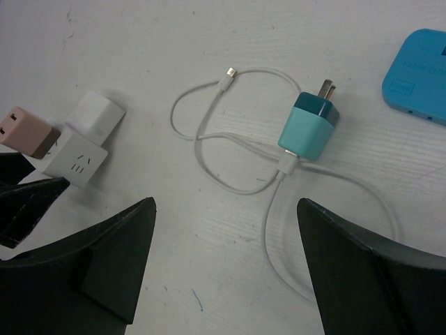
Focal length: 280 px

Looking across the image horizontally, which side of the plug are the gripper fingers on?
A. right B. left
B. left
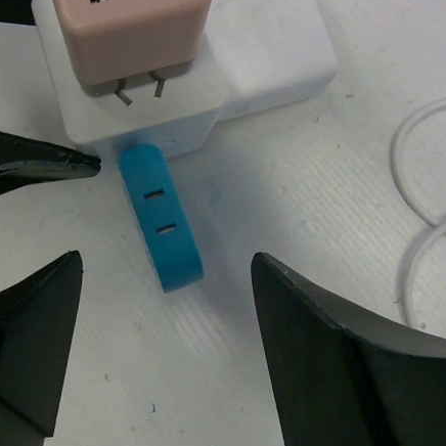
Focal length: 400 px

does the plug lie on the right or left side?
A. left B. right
A. left
